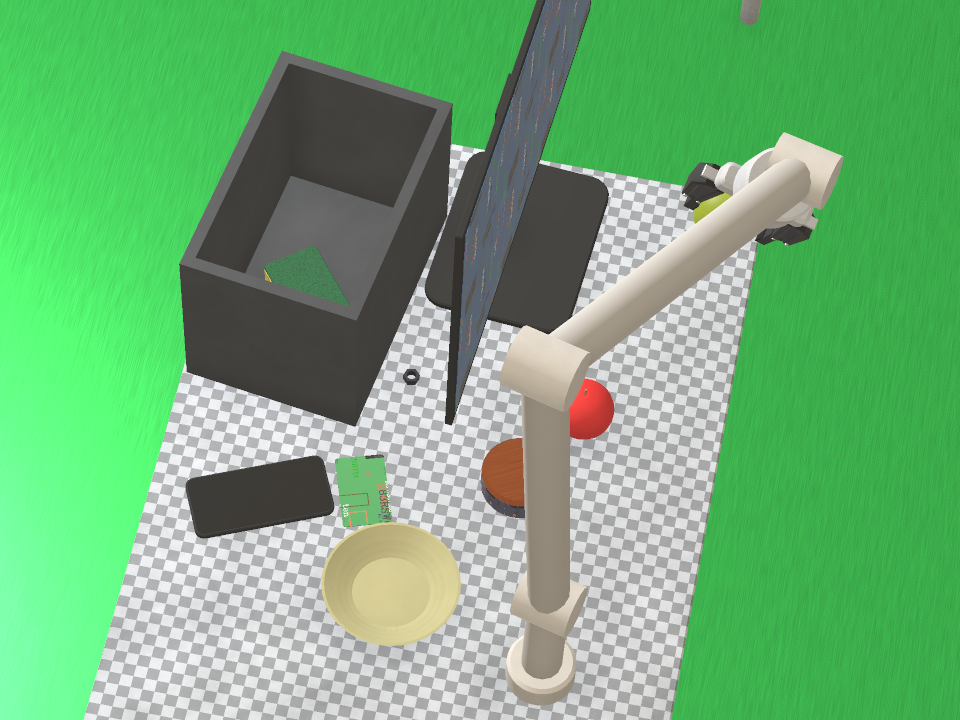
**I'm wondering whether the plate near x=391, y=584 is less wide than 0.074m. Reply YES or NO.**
NO

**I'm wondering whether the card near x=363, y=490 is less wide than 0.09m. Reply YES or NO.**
YES

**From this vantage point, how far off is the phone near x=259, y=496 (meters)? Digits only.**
3.70

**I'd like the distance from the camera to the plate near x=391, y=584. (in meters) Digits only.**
3.65

